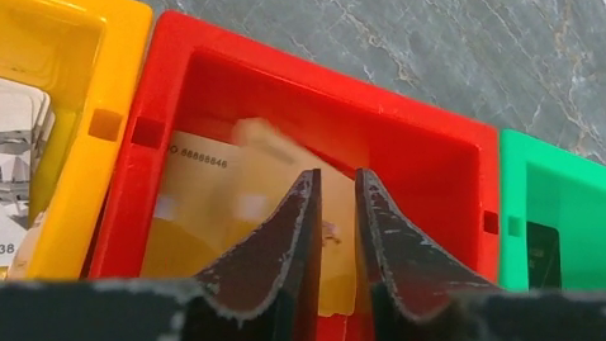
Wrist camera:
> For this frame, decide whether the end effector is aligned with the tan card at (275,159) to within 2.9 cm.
no
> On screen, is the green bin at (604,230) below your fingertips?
yes
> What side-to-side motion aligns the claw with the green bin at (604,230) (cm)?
right: 12.4
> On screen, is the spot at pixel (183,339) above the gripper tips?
no
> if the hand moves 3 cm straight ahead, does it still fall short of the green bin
yes
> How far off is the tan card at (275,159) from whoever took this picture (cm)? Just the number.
21.4
